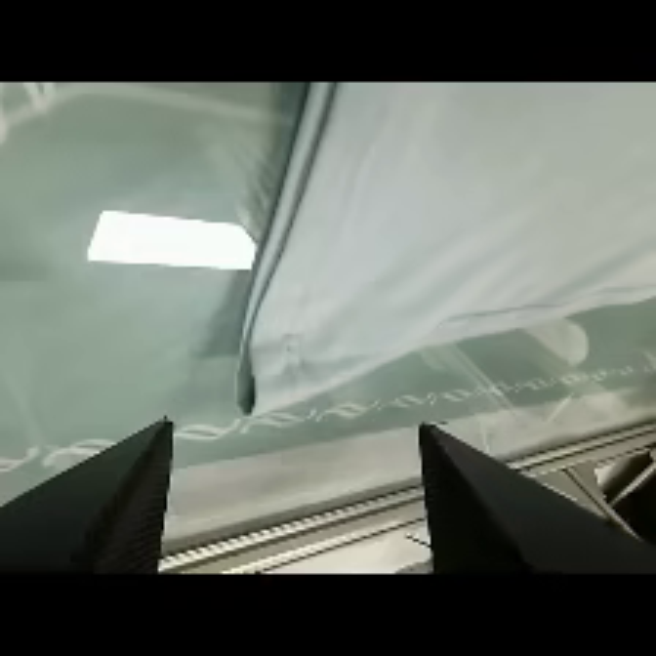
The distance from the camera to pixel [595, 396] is 466 millimetres.
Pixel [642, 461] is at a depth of 621 millimetres.
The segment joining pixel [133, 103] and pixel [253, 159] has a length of 38 millimetres.
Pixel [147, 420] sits 237 millimetres from the camera.
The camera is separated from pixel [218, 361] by 236 millimetres.
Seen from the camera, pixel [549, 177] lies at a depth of 260 millimetres.
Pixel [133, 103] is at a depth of 159 millimetres.
